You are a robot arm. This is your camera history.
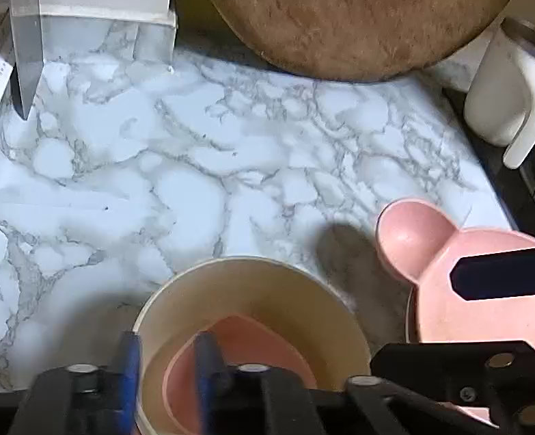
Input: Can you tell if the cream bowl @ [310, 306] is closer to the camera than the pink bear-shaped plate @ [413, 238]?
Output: Yep
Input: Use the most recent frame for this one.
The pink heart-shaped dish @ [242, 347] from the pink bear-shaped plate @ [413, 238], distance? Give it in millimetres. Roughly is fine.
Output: 179
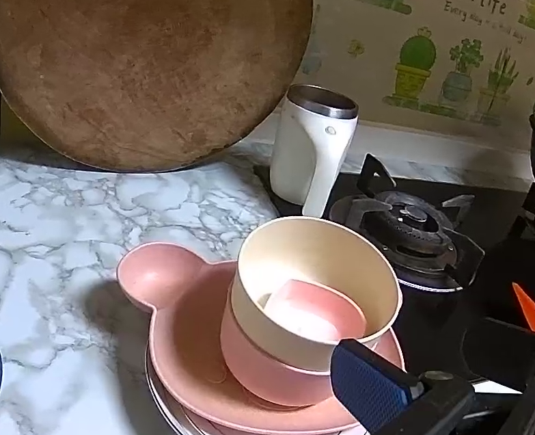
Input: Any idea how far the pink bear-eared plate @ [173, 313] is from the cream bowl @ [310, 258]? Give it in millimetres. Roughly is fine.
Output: 109
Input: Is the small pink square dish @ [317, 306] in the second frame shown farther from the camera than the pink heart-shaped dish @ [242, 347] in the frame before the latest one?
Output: Yep
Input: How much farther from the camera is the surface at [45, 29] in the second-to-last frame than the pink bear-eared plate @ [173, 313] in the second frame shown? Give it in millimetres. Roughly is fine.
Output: 63
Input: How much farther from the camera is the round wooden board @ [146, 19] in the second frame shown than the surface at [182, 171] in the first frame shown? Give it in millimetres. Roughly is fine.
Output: 103
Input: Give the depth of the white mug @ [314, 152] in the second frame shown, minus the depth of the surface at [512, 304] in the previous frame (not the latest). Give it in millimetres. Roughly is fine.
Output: 192
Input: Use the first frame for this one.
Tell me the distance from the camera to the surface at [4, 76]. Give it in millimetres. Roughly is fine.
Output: 351
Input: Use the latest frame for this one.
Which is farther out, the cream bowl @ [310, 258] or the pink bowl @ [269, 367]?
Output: cream bowl
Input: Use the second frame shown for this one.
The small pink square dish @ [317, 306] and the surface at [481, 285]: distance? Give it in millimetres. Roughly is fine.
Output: 335
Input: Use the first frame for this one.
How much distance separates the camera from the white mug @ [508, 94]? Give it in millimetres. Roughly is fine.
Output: 511
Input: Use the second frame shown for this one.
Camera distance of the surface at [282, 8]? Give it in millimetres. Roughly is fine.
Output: 575
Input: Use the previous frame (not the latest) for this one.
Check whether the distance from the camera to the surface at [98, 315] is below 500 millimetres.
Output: Yep
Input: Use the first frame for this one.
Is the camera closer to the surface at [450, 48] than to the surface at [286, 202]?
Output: Nope
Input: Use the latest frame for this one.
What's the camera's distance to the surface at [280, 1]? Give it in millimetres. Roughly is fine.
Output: 569
